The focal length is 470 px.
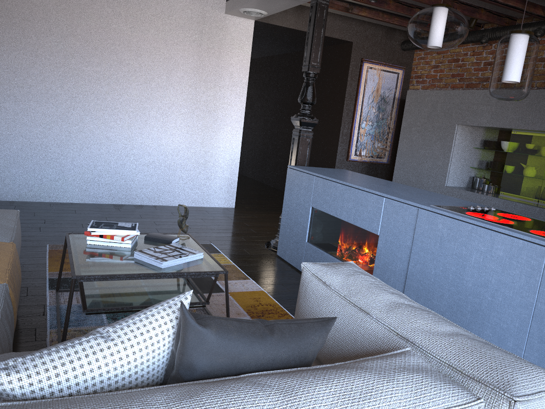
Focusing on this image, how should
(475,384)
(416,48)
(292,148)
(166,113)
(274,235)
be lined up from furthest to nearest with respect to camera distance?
(416,48) > (166,113) > (274,235) > (292,148) > (475,384)

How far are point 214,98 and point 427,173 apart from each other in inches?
111

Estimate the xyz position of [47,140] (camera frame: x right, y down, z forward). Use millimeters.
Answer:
(-2498, -746, 5243)

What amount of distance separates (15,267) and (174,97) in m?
3.69

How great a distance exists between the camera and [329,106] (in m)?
7.11

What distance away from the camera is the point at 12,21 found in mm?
4870

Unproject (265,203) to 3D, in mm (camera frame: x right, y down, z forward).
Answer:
(-107, -65, 7007)

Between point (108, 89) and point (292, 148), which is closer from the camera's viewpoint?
point (292, 148)

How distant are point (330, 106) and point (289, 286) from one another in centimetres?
417

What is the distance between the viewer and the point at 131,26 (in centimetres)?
536

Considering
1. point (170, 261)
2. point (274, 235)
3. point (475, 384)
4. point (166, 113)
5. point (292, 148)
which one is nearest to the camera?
point (475, 384)

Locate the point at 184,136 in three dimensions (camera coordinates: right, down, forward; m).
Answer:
(-1.10, -0.88, 5.88)

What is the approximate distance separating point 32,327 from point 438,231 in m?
2.22

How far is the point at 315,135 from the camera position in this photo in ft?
24.4

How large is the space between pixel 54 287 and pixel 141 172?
9.57ft

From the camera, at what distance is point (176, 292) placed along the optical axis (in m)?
2.67

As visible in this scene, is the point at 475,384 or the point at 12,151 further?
the point at 12,151

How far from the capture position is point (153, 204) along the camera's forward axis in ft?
19.4

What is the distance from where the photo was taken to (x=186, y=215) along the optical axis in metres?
2.96

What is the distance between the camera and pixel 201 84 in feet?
19.1

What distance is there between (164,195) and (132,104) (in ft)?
3.83

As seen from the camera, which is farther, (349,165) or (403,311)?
(349,165)

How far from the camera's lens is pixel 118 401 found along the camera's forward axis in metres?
0.89
